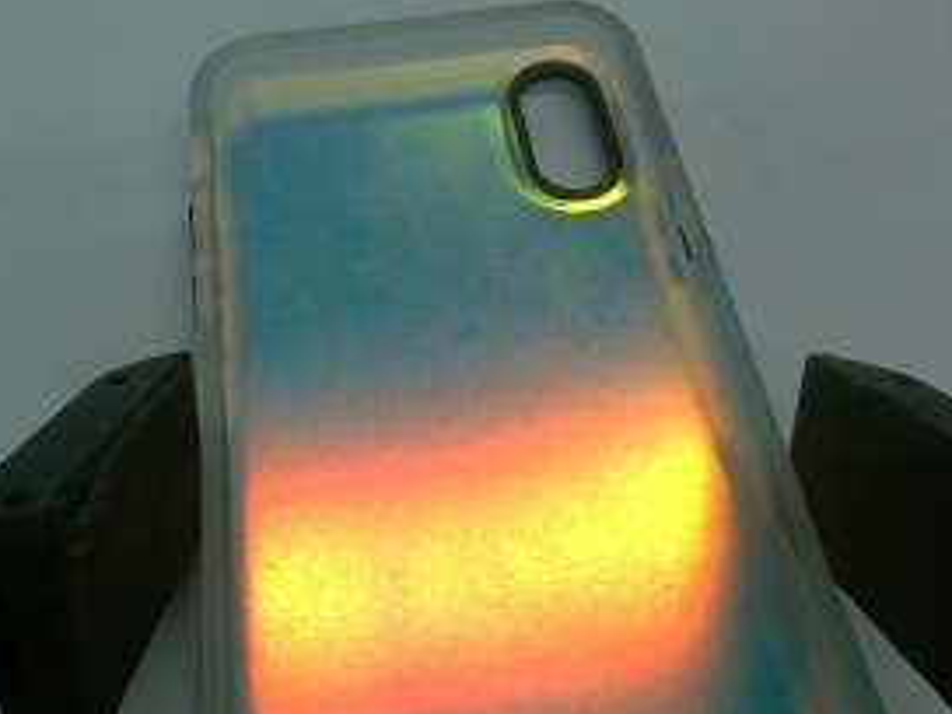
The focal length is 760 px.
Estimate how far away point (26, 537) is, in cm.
6.2
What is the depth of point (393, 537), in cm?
8.2
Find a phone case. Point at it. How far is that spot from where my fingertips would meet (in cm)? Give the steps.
Where the fingertips would meet: pixel (484, 402), depth ≈ 11.2 cm
Phone case: pixel (526, 617), depth ≈ 7.8 cm
Ahead = object depth - fingertip depth = 7.8 - 11.2 = -3.4 cm
Right of the fingertips ≈ 0.1 cm
Down from the fingertips ≈ 2.2 cm
Straight-line distance = sqrt(ahead^2 + right^2 + down^2) = sqrt((-3.4)^2 + 0.1^2 + 2.2^2) = 4.1 cm
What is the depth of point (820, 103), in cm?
13.7
